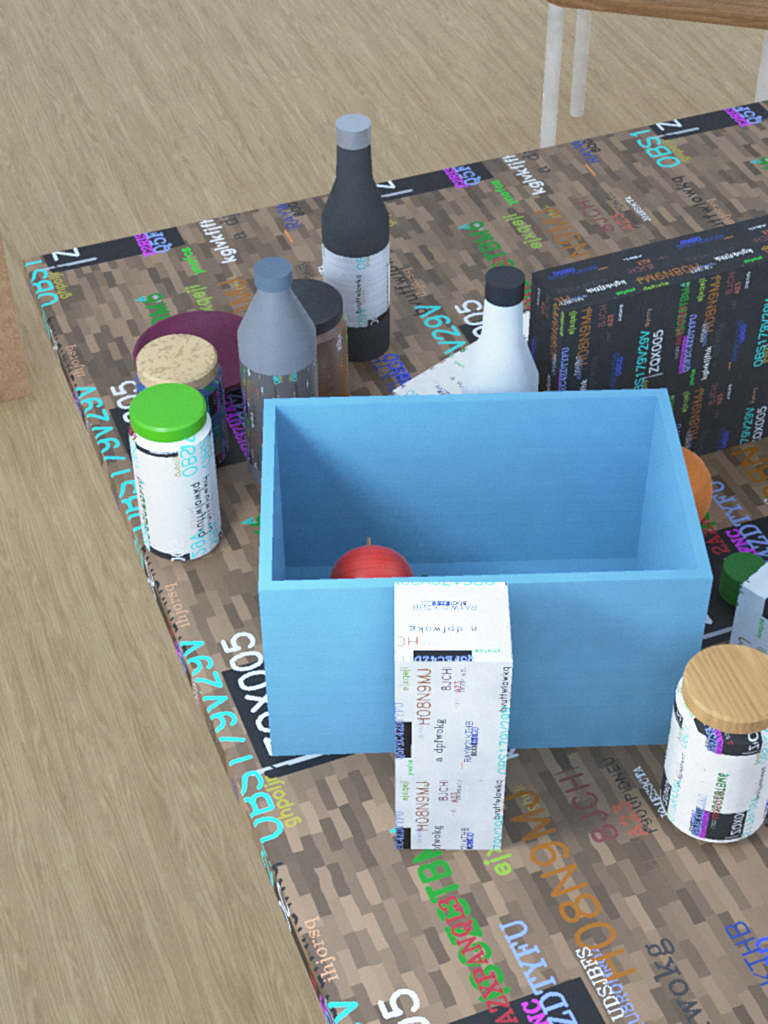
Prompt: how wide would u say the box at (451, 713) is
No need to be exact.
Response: approx. 71 millimetres

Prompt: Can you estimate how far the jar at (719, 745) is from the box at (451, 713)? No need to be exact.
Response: approx. 178 millimetres

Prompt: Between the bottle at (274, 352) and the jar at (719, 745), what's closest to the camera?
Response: the jar

